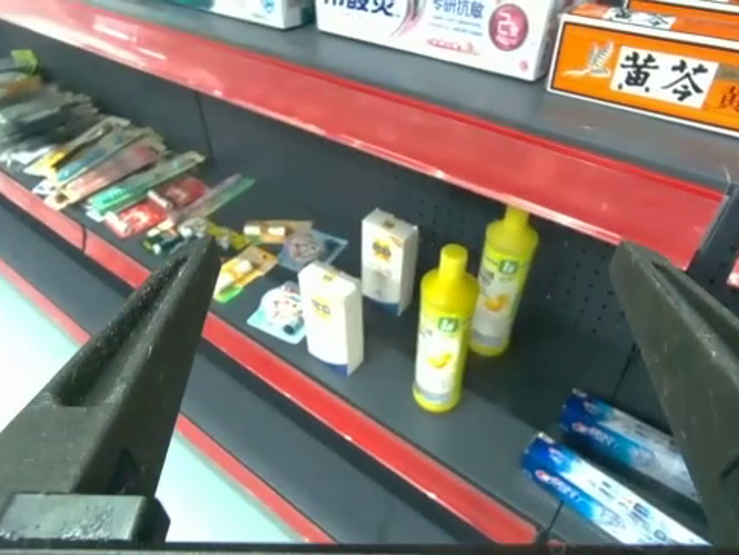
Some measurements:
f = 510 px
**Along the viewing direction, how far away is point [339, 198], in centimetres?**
89

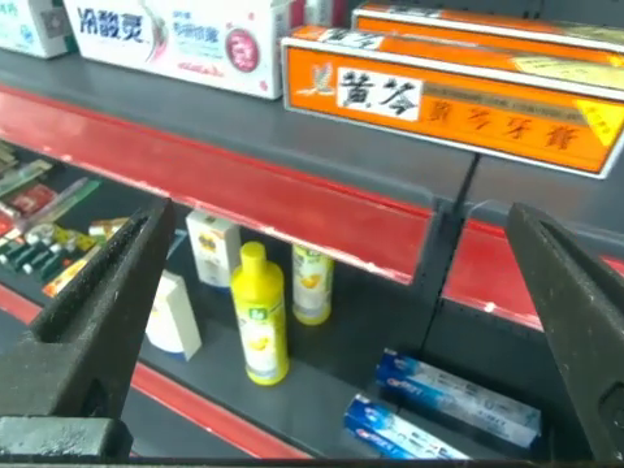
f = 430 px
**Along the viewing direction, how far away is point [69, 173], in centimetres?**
92

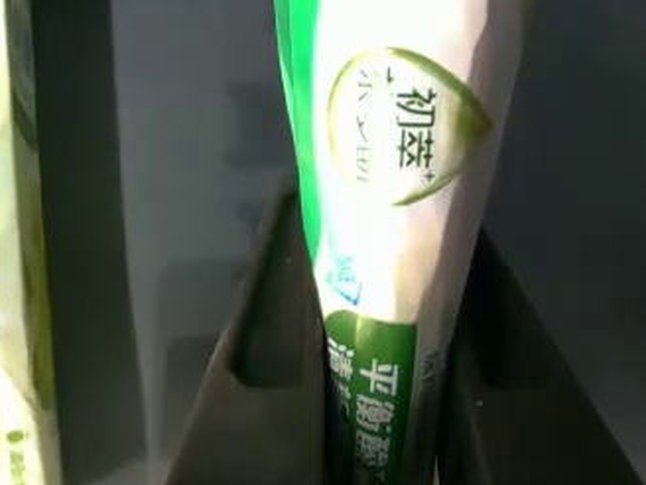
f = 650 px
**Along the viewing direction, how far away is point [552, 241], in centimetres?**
23

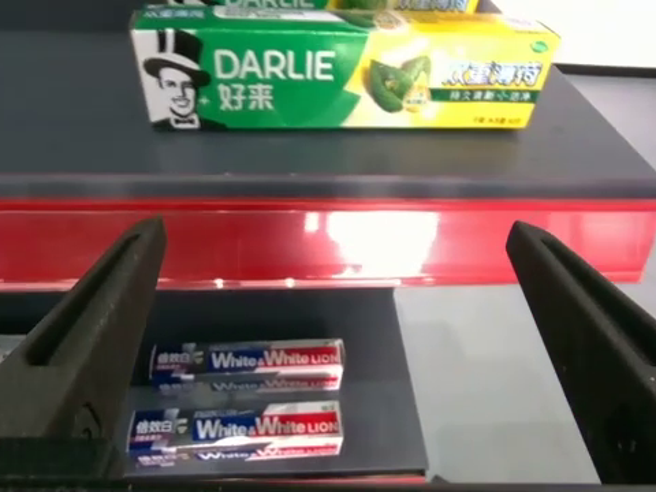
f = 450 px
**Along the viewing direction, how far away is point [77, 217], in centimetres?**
19

